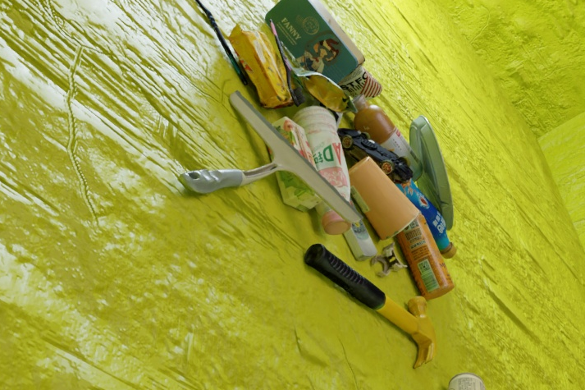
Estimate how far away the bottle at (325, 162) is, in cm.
107.9
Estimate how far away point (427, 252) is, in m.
1.250
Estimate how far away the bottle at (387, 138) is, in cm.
139.8
